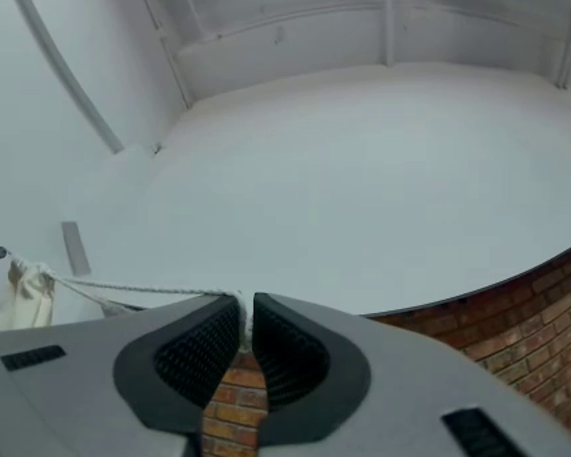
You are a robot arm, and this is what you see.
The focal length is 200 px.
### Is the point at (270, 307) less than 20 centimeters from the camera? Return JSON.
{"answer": true}

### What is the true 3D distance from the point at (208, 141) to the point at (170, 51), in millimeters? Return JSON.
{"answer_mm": 988}

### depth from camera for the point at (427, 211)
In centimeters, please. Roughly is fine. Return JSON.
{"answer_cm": 60}

